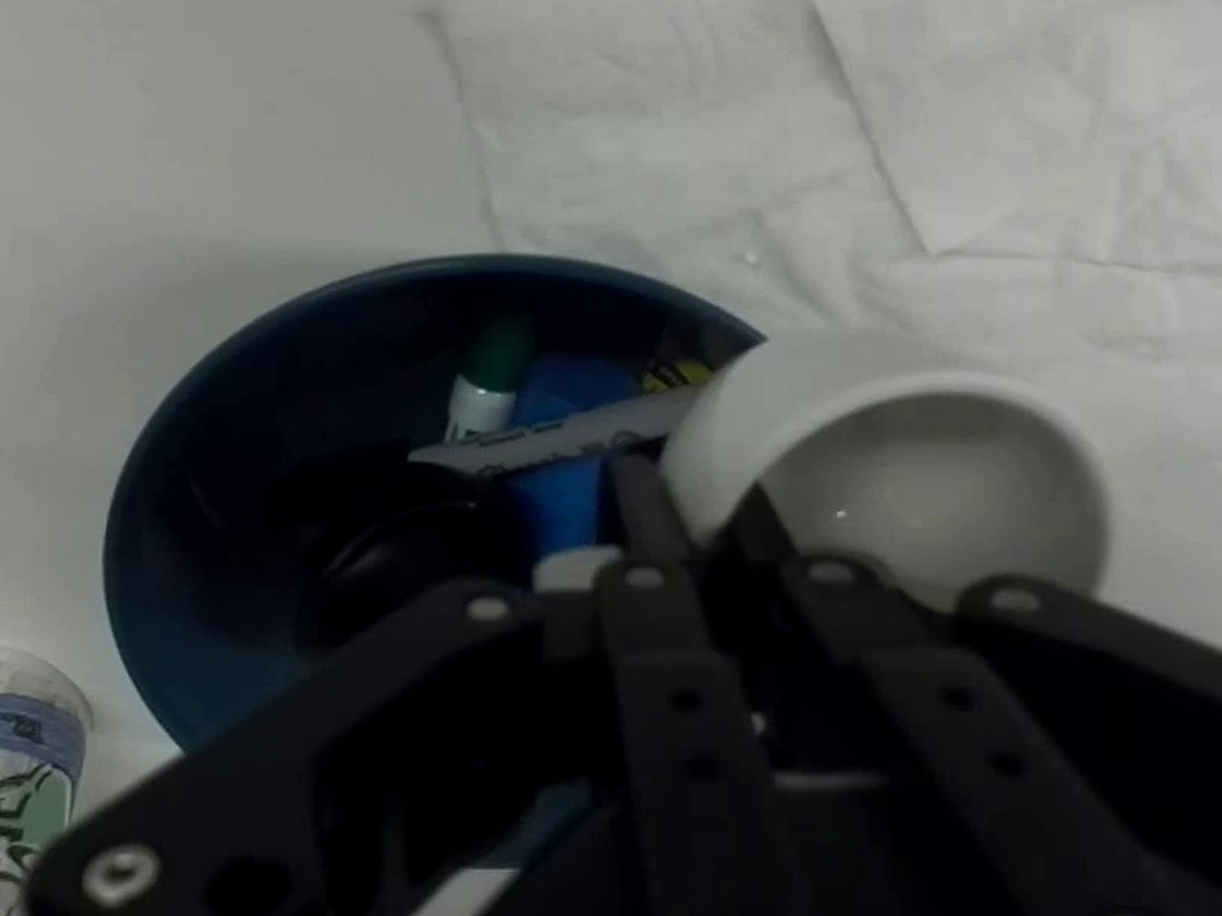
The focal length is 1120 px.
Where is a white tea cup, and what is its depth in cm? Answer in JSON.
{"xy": [919, 483], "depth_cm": 19.3}
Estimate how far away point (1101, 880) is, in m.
0.074
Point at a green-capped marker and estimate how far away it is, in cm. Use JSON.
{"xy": [483, 388], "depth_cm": 27.4}
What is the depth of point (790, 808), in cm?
9.2
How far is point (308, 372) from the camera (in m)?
0.271
